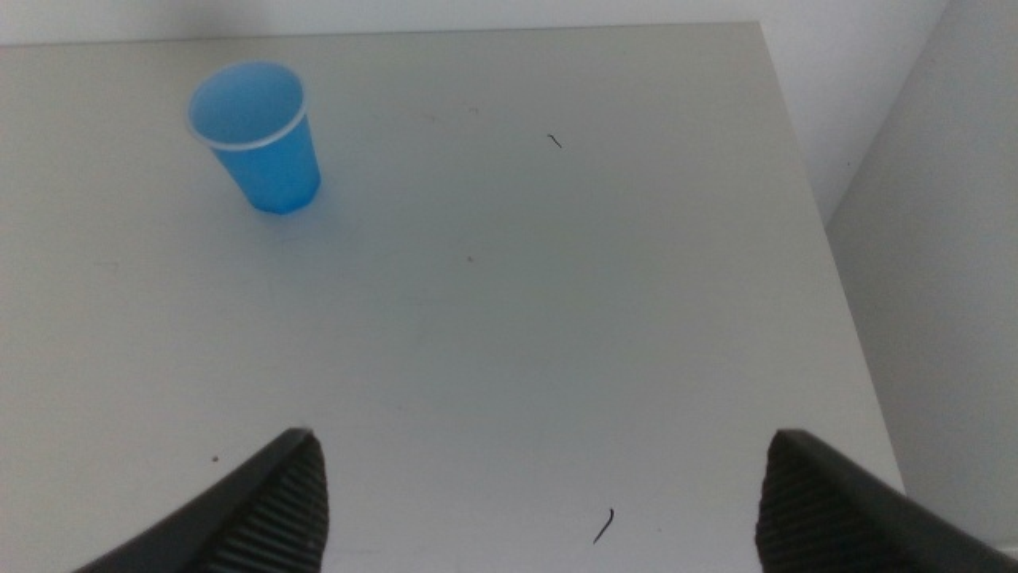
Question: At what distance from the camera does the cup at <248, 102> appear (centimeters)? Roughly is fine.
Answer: 45cm.

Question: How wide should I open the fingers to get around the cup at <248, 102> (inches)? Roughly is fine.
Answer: 2in.

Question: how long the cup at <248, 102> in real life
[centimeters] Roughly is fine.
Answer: 9cm.

